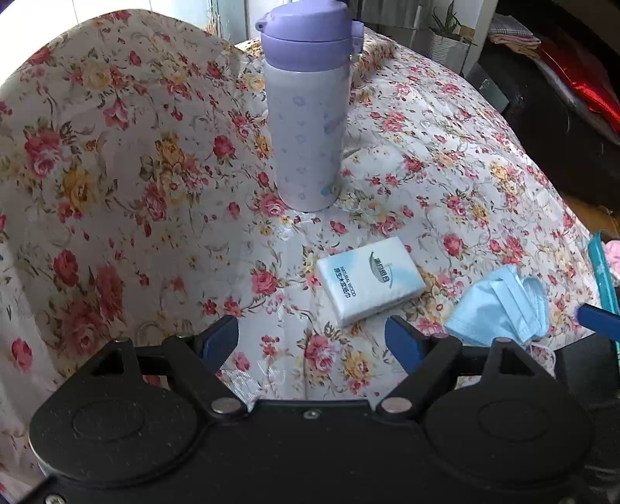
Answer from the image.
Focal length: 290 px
For the white tissue pack, the width is 0.049 metres.
Weighing the lilac bottle against the white tissue pack for camera distance, the nearer is the lilac bottle.
